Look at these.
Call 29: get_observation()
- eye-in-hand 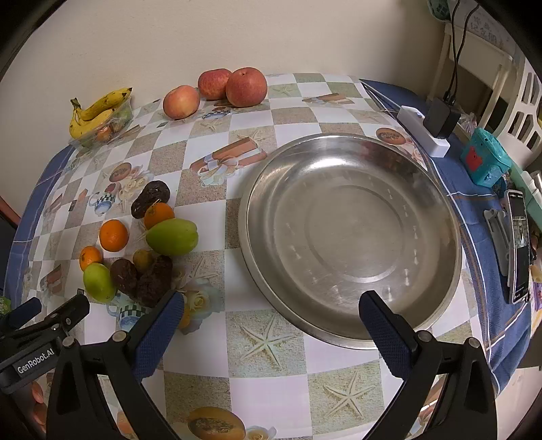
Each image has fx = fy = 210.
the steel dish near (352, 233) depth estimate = 8.0 inches
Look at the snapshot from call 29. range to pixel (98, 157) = 12.5 inches
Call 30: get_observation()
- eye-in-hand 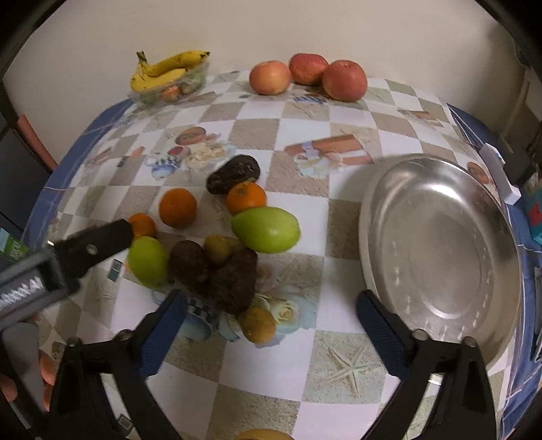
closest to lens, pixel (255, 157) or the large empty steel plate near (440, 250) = the large empty steel plate near (440, 250)
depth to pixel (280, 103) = 11.0 inches
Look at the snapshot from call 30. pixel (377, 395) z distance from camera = 4.4 inches
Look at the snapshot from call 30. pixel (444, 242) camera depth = 6.4 inches
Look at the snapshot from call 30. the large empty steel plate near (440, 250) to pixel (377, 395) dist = 5.9 inches
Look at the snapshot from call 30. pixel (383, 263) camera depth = 6.4 inches
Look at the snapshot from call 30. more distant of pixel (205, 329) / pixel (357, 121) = pixel (357, 121)
